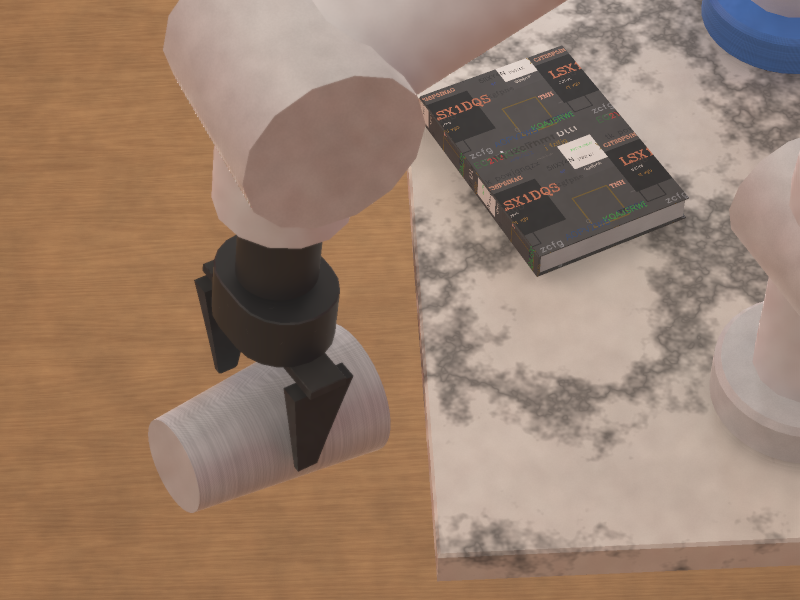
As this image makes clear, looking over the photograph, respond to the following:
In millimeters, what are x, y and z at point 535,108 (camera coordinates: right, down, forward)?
(98, -138, 1476)

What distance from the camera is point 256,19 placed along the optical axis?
0.90 meters

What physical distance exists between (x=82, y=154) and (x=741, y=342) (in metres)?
1.31

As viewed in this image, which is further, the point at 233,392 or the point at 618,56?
the point at 618,56

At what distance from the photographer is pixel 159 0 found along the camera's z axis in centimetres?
264.8

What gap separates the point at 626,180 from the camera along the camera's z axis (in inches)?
56.28

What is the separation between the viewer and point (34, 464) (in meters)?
2.17

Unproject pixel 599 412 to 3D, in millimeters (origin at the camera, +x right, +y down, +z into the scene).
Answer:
(129, 73, 1323)

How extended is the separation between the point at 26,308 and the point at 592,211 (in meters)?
1.06

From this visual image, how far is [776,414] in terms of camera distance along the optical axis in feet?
4.19

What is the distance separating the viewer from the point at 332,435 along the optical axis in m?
1.08

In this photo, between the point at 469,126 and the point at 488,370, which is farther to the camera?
the point at 469,126

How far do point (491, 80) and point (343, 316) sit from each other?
0.83 meters

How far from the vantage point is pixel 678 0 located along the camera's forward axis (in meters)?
1.58

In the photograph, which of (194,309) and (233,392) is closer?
(233,392)

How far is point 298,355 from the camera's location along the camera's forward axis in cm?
101.0

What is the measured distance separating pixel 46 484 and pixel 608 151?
36.35 inches
